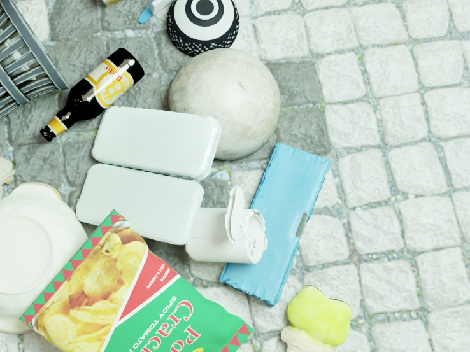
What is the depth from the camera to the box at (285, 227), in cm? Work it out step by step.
Edge pixels: (306, 152), (246, 294)
Physical size across the line of sight ~ 22.7 cm
Size in the image = sqrt((306 - 246)**2 + (294 - 152)**2) = 154 px
Focal length ~ 580 px
Distance = focal length * physical size / size in the image = 580 * 22.7 / 154 = 85.5 cm
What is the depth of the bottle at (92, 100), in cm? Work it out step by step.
Edge pixels: (43, 137), (135, 58)
Physical size across the line of sight ~ 18.7 cm
Size in the image = sqrt((135 - 43)**2 + (137 - 58)**2) = 121 px
Distance = focal length * physical size / size in the image = 580 * 18.7 / 121 = 89.6 cm
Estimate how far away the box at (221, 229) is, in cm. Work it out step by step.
Edge pixels: (185, 245), (267, 245)
Physical size across the line of sight ~ 11.1 cm
Size in the image = 267 - 185 = 82 px
Distance = focal length * physical size / size in the image = 580 * 11.1 / 82 = 78.5 cm
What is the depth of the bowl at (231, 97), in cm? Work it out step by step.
Edge pixels: (190, 58), (267, 141)
Physical size across the line of sight ~ 17.0 cm
Size in the image = sqrt((267 - 190)**2 + (141 - 58)**2) = 113 px
Distance = focal length * physical size / size in the image = 580 * 17.0 / 113 = 87.3 cm
